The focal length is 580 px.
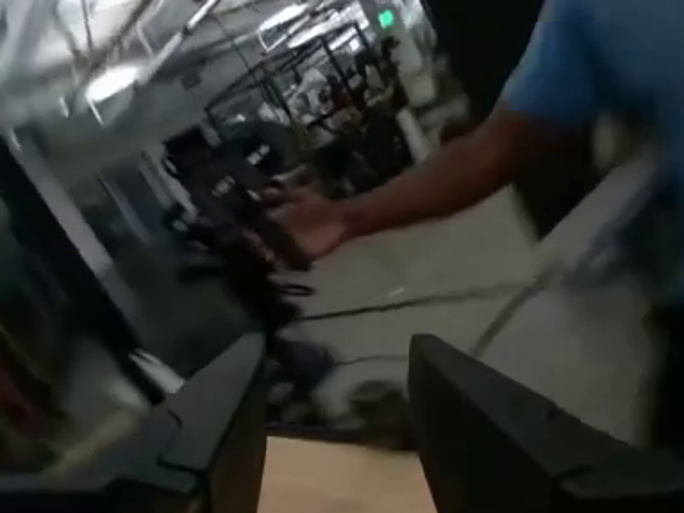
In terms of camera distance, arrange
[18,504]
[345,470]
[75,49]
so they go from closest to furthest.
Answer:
[18,504], [345,470], [75,49]

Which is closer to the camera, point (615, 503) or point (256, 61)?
point (615, 503)

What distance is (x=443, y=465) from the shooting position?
0.089 meters

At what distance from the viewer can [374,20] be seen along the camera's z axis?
3944mm

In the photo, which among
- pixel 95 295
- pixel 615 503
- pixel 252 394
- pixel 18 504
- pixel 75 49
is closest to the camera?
pixel 18 504

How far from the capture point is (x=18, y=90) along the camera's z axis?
370.3 cm

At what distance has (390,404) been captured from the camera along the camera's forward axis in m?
0.453

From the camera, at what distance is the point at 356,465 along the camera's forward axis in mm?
483

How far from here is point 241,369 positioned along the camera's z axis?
8.6 cm

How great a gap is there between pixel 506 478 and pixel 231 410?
3.5 centimetres

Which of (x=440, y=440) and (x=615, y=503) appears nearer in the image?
(x=615, y=503)

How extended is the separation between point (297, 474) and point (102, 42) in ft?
13.139

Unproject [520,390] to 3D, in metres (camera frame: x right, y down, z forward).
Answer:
(0.025, 0.019, 0.083)

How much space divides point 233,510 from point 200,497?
18mm

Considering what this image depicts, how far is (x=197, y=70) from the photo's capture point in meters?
3.905

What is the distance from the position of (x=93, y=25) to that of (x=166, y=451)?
4.356 m

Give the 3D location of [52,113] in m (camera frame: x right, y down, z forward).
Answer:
(-1.970, -0.973, 3.786)

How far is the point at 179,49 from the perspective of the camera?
3.881 metres

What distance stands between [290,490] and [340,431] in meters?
0.076

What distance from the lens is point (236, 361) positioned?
90 millimetres

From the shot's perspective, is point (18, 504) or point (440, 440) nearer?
point (18, 504)

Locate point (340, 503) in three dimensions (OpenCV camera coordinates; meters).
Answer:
(-0.002, 0.191, 0.446)

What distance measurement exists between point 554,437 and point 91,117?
4275 millimetres
